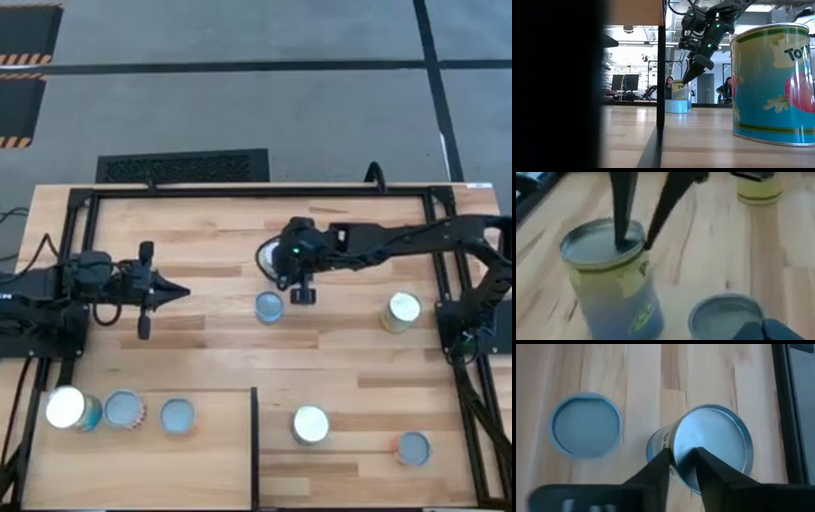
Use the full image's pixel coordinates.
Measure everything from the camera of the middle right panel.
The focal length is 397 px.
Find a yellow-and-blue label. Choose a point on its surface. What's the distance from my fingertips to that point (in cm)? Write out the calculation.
Where the fingertips would meet: pixel (759, 337), depth ≈ 11.0 cm
Yellow-and-blue label: pixel (616, 295), depth ≈ 31.1 cm
Ahead = object depth - fingertip depth = 31.1 - 11.0 = 20.1 cm
Right of the fingertips ≈ -9.3 cm
Down from the fingertips ≈ 0.2 cm
Straight-line distance = √(ahead² + right² + down²) = √(20.1² + (-9.3)² + 0.2²) = 22.1 cm
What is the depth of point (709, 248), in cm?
46.9
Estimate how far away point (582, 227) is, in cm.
32.4
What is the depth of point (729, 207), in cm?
54.5
